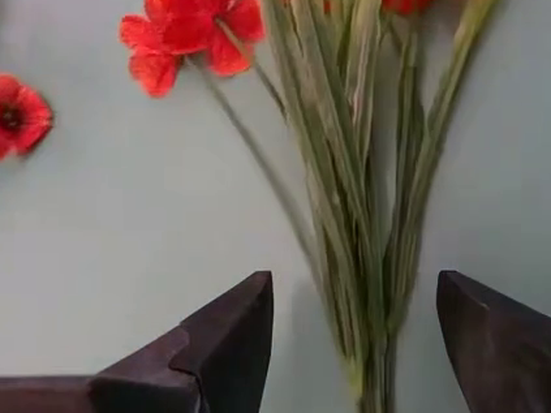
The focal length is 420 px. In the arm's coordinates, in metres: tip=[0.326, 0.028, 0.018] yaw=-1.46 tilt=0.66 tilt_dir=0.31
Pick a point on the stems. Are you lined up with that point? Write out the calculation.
Stems: at (371, 358)
Going straight down, the gripper lands at: (359, 299)
Error right in the picture ≈ 0.002 m
Error up in the picture ≈ -0.017 m
Picture right, in the arm's axes = (cos(yaw), sin(yaw)) = (cos(-1.46), sin(-1.46)) = (0.111, -0.994)
Picture up, in the arm's axes = (-sin(yaw), cos(yaw)) = (0.994, 0.111)
Move = error right × picture right + error up × picture up = 0.002 × (0.111, -0.994) + (-0.017) × (0.994, 0.111) = (-0.017, -0.004) m
New position = tip + move = (0.326, 0.028) + (-0.017, -0.004) = (0.309, 0.024) m
Length of the move = √((-0.017)² + (-0.004)²) = 0.017 m
Lined up (within 0.02 m)? 0.017 < 0.02, so yes
